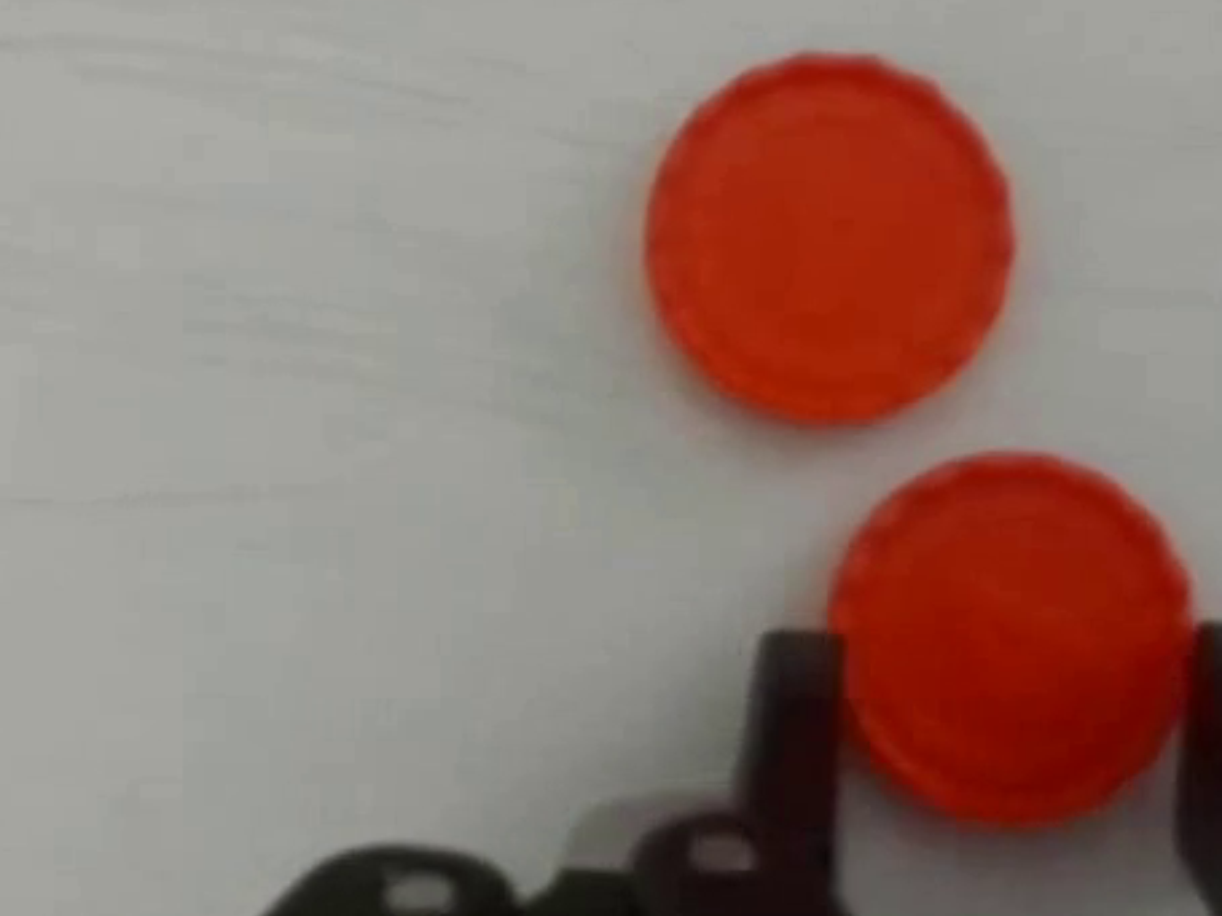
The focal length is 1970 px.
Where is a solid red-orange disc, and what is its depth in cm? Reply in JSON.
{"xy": [1008, 616], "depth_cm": 16.6}
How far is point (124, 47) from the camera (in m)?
0.17
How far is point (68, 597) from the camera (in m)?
0.17
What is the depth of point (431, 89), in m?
0.17
